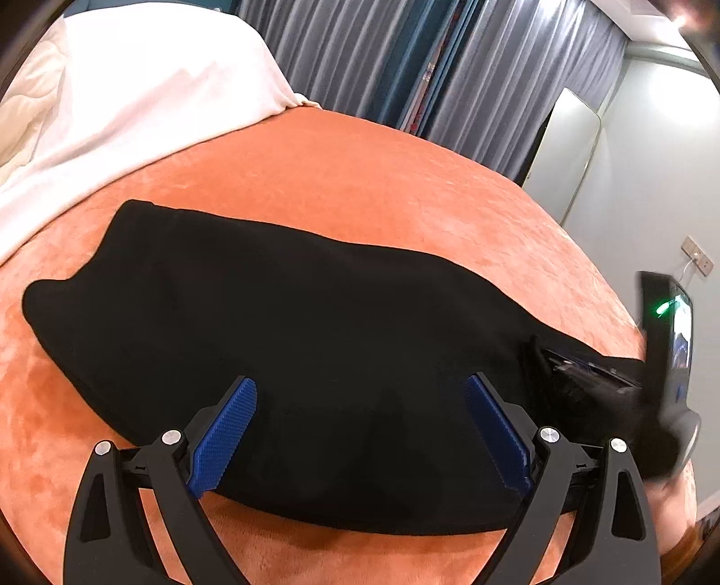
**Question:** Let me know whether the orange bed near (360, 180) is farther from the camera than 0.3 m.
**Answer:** Yes.

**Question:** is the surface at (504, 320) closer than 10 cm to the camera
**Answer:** No.

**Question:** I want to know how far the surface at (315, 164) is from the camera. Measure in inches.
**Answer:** 17.5 in.

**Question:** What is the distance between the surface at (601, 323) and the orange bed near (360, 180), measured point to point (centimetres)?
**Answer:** 51.3 cm.

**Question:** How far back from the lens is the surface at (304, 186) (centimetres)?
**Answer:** 35.9 cm.

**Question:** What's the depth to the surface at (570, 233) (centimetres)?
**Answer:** 168.5 cm.

